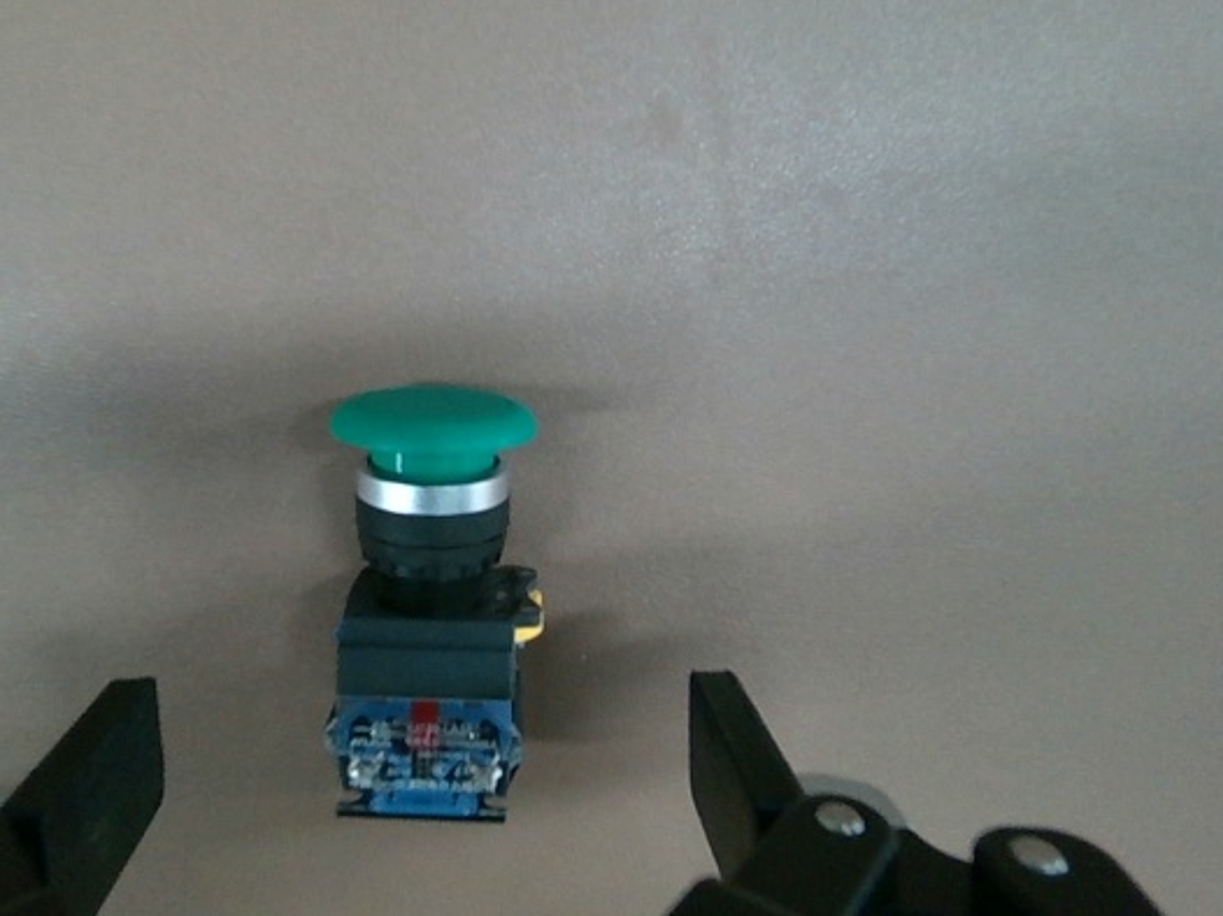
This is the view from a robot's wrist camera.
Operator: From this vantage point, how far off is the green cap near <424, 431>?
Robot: 161 mm
